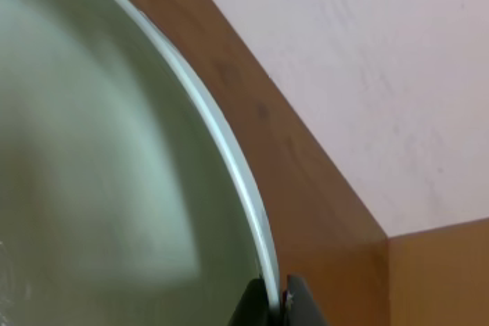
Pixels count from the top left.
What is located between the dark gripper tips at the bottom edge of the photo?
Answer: The rim of a pale green, plate-like object
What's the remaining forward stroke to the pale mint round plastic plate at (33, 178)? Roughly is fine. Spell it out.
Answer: four centimetres
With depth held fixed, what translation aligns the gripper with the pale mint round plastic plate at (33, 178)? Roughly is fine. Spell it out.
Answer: seven centimetres left and one centimetre up
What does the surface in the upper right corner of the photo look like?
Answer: A plain, whitish surface
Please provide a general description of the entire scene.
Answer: A large, pale green, rounded object resembling a plate fills the left side of the view, with its curved rim reaching the dark gripper tips at the bottom. Behind it are brown, wood-like surfaces that meet at a corner, and a whitish surface occupies the upper right.
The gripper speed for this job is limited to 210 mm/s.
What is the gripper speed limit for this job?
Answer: The gripper speed limit for this job is 210 mm/s.
